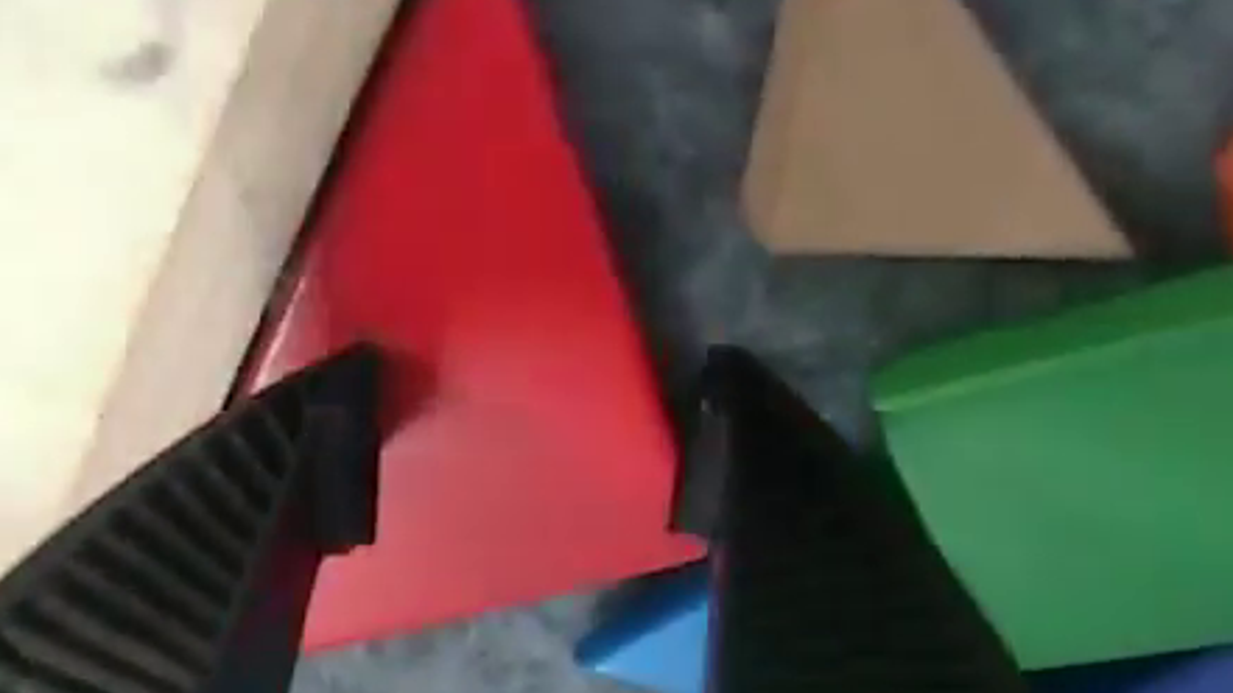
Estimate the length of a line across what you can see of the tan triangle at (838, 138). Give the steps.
Real size ≈ 2.4 cm
Edge pixels: (742, 203), (988, 37)
Size in the image = √((988 − 742)² + (203 − 37)²) = 297 px
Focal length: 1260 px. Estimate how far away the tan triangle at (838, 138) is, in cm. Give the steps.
Depth = focal length × real size ÷ size in the image = 1260 × 2.4 ÷ 297 = 10.2 cm
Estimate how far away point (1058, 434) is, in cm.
10.7
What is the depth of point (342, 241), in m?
0.115
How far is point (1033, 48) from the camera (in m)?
0.104
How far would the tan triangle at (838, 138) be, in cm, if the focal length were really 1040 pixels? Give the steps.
Depth = focal length × real size ÷ size in the image = 1040 × 2.4 ÷ 297 = 8.4 cm
